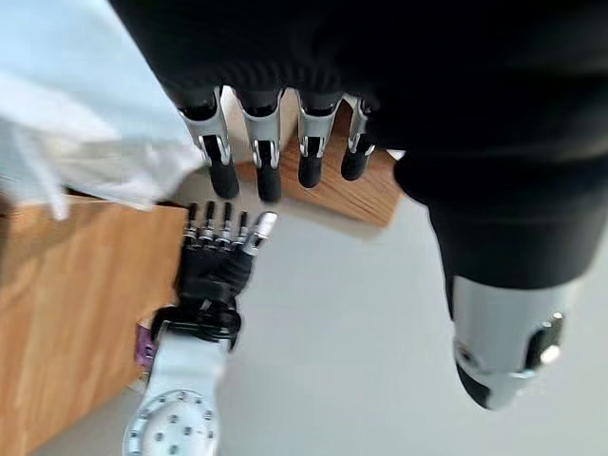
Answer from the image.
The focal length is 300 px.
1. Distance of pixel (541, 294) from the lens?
8.4 cm
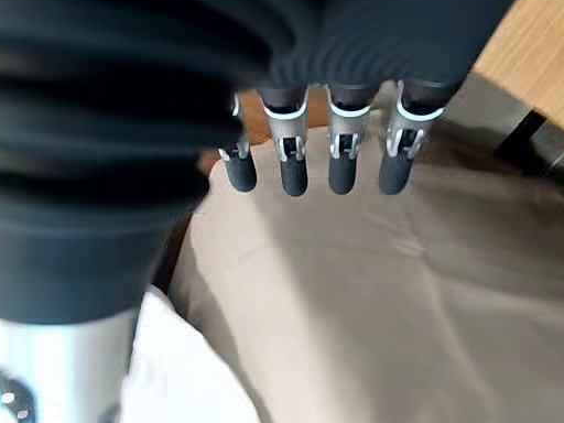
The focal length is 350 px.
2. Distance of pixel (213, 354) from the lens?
35.6 cm
